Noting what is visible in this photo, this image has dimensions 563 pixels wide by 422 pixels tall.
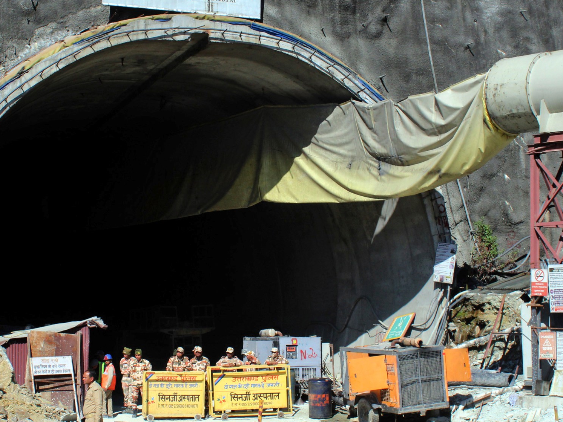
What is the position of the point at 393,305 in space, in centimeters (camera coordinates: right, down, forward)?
(257, 219, 1933)

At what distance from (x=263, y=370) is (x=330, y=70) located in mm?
6405

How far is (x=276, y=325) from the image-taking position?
24107mm

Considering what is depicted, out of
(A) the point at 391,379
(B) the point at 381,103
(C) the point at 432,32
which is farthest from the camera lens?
(C) the point at 432,32

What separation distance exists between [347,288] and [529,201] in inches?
191

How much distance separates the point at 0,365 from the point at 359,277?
9.50 metres

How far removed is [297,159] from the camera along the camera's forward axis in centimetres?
1865

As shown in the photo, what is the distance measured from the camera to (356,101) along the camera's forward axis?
17890mm

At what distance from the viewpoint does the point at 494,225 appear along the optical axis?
20.1 metres

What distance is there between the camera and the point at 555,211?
2110cm

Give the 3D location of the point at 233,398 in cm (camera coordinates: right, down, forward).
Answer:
(-93, 365, 1610)

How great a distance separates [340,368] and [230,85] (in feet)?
23.1

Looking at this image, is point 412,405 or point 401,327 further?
point 401,327

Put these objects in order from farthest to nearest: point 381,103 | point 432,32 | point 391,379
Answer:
point 432,32
point 381,103
point 391,379

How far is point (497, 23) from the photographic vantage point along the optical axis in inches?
812

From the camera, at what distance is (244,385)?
1614cm

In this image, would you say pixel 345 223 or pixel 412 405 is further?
pixel 345 223

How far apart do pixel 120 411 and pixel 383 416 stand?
17.9 feet

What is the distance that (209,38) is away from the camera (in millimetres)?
16568

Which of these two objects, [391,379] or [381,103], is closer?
[391,379]

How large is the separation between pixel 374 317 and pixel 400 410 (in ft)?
19.8

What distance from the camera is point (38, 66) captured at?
598 inches

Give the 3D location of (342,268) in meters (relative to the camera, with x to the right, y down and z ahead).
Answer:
(1.55, 1.45, 21.13)
